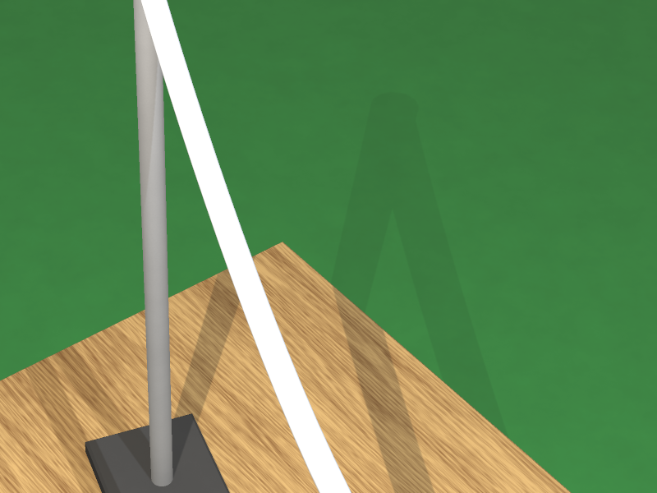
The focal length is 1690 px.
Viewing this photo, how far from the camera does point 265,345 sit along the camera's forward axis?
84.0cm

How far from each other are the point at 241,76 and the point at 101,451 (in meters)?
1.739

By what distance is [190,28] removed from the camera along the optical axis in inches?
117.45

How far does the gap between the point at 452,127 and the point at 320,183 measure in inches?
10.60

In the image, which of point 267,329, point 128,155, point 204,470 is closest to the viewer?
point 267,329

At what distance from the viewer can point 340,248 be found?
256.1 centimetres

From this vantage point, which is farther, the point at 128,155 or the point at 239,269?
the point at 128,155

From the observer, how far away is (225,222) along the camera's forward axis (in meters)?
0.868

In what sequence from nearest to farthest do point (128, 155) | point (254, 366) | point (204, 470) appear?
point (204, 470)
point (254, 366)
point (128, 155)

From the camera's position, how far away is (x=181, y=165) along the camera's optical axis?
106.06 inches

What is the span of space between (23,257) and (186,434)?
1.351 metres

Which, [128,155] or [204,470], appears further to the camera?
[128,155]

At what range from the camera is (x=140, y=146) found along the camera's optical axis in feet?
3.226

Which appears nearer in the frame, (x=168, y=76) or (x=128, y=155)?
(x=168, y=76)

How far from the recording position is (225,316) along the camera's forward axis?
4.361 ft

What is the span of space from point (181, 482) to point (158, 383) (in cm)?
10.4

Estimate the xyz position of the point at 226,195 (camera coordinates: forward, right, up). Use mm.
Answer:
(875, -53, 27)

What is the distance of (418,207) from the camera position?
2.642m

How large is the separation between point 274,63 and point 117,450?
5.825ft

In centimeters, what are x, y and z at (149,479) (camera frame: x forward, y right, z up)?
(118.2, -12.5, -16.2)

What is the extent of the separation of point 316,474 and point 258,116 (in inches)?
79.79

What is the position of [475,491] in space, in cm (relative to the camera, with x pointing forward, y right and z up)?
(120.6, 10.5, -17.5)

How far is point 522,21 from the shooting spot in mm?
3046
